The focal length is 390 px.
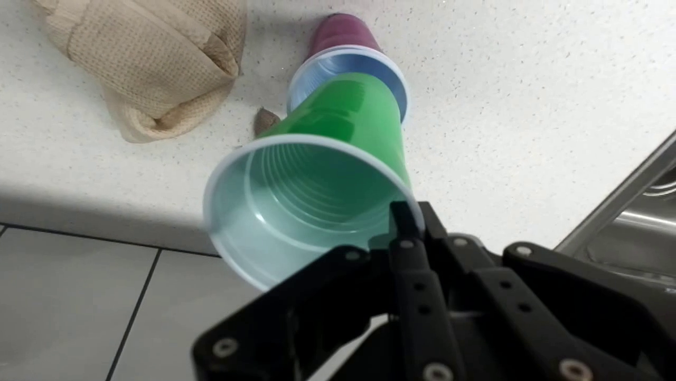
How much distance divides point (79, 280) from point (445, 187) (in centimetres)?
51.4

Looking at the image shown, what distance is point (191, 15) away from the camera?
345 millimetres

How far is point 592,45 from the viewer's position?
1.247ft

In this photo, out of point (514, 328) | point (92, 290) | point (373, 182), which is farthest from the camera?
point (92, 290)

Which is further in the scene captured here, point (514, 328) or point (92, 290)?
point (92, 290)

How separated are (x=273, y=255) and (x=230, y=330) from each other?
0.10m

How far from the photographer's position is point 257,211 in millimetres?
187

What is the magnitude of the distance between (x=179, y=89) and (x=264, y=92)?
8.7 centimetres

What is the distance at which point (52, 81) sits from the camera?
41.2 cm

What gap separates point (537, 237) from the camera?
1.874ft

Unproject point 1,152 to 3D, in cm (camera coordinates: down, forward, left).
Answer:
(-4.7, 47.5, 41.5)

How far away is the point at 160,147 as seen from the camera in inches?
18.52

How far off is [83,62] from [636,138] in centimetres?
57.5

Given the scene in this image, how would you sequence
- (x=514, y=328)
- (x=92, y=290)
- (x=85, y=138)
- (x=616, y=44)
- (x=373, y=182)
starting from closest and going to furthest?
(x=514, y=328), (x=373, y=182), (x=616, y=44), (x=85, y=138), (x=92, y=290)

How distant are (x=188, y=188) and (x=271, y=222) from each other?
0.36 meters

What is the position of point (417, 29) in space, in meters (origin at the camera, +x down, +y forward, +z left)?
(-0.155, 0.373, -0.074)

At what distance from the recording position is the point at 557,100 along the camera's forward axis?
1.376 ft

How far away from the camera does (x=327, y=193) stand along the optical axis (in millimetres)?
217

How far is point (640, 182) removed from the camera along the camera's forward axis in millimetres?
497

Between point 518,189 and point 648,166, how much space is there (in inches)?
5.97

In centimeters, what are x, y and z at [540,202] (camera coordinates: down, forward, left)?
(1.6, 52.2, -26.9)

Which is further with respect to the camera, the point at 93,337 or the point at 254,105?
the point at 93,337

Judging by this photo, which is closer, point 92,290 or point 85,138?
point 85,138
